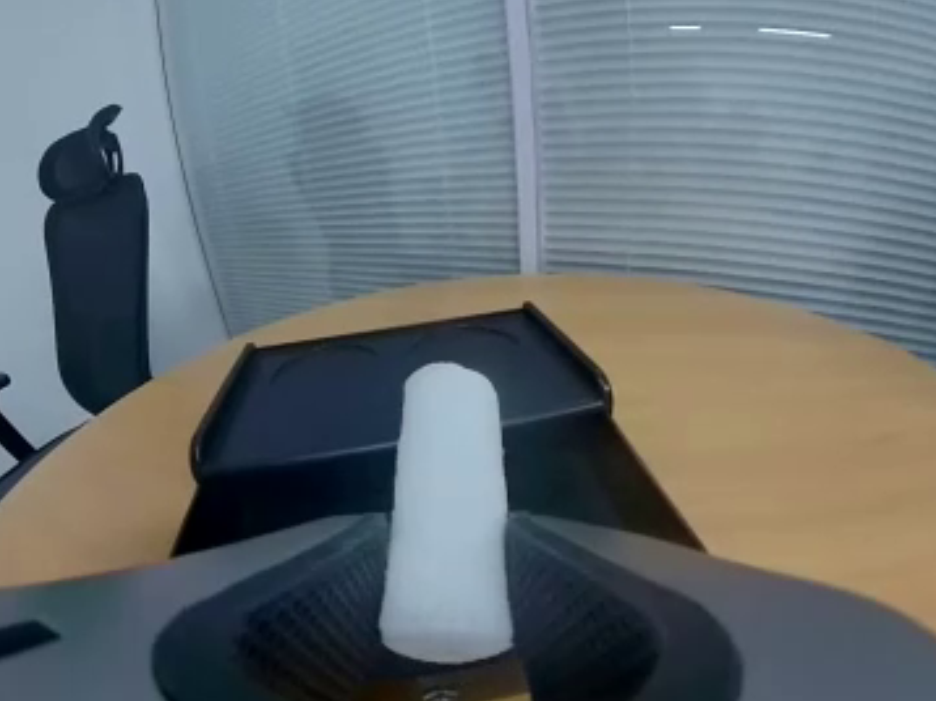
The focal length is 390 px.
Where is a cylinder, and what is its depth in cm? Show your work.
Location: (445, 511)
Edge pixels: (390, 512), (505, 512)
Apparent span = 505 - 390 = 115 px
Physical span ≈ 3.3 cm
Distance from the camera = focal length * physical span / apparent span = 390 * 3.3 / 115 = 11.2 cm
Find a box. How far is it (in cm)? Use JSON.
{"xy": [388, 404], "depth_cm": 22.6}
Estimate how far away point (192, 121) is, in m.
0.950
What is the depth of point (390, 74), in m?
0.648
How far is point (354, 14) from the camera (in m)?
0.625
